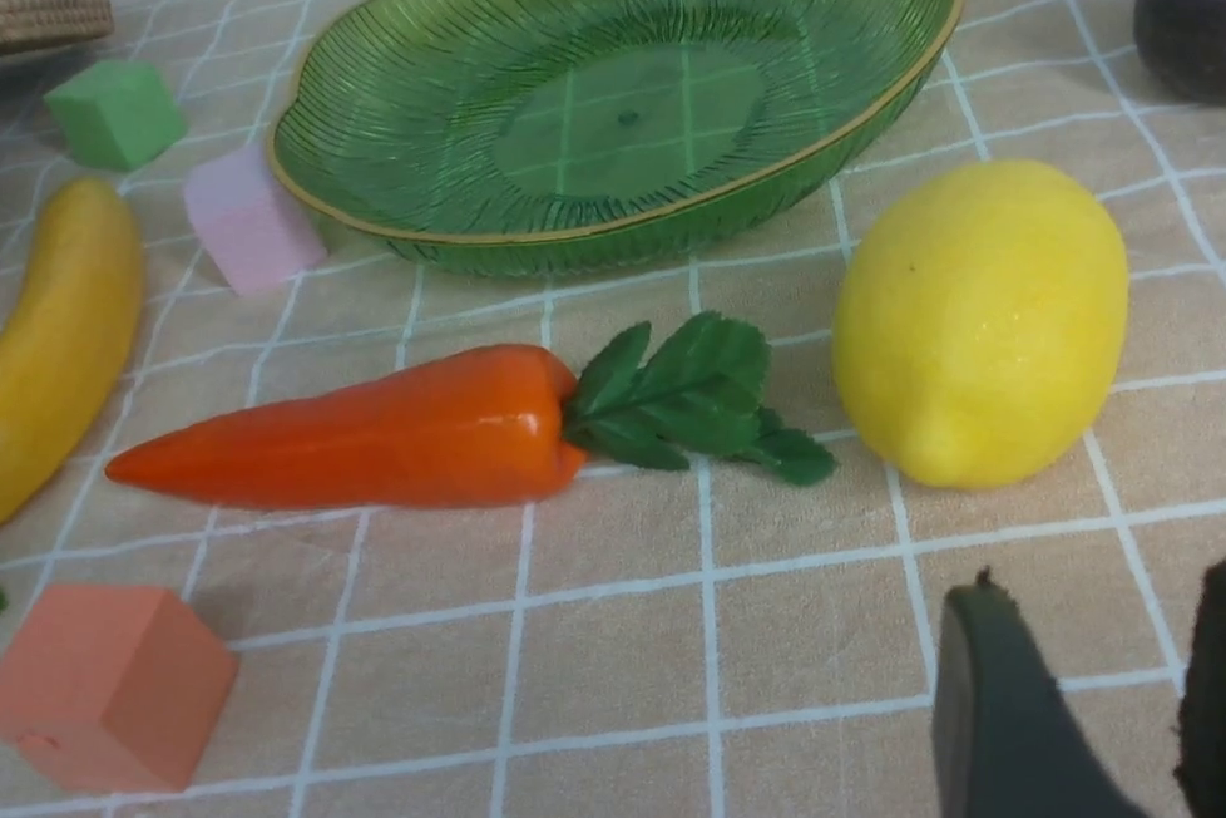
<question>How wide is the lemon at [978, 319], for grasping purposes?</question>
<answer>About 6.4 centimetres.</answer>
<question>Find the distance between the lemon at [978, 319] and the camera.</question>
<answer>About 23.6 centimetres.</answer>
